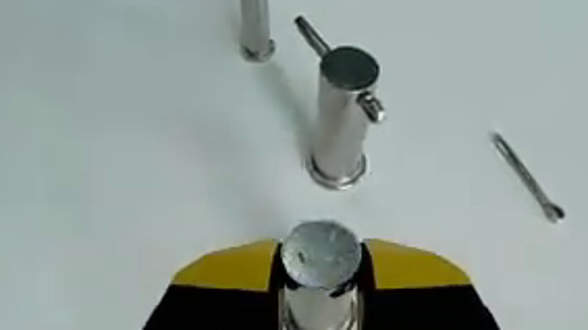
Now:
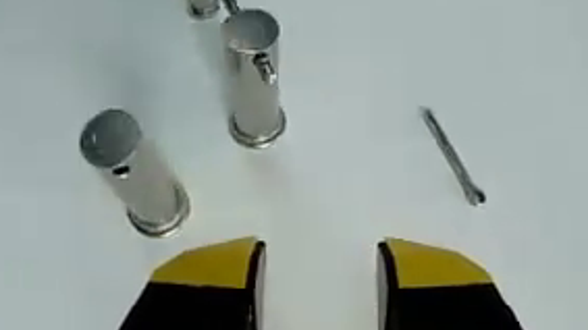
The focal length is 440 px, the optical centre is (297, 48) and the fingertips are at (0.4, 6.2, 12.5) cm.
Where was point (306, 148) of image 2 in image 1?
[386, 183]
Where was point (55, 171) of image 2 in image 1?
[102, 208]
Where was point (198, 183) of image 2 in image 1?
[281, 224]
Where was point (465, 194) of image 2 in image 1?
[544, 212]
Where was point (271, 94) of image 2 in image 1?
[361, 134]
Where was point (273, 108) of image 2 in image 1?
[357, 149]
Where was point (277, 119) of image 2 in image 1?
[359, 159]
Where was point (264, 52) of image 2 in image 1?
[368, 91]
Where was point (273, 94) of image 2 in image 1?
[362, 134]
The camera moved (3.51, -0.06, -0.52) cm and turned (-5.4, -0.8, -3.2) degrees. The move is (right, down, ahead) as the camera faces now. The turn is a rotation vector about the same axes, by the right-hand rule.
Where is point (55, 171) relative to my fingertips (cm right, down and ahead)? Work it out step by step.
In image 1: (102, 208)
Lens distortion: too large to triangulate
Depth by eye ~ 17.6 cm
Right of the camera ~ -11.2 cm
Down from the camera ~ 5.7 cm
From the fingertips = (right, down, depth) - fingertips = (-11.2, 5.7, 17.6) - (0.4, 6.2, 12.5) = (-11.6, -0.5, 5.1) cm
Is that point where the fingertips would close? no
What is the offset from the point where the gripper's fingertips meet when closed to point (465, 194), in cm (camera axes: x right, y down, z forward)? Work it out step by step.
In image 1: (544, 212)
Lens distortion: too large to triangulate
Depth by eye ~ 17.8 cm
Right of the camera ~ 7.5 cm
Down from the camera ~ 6.5 cm
From the fingertips = (right, down, depth) - fingertips = (7.5, 6.5, 17.8) - (0.4, 6.2, 12.5) = (7.1, 0.3, 5.3) cm
Is that point where the fingertips would close? no
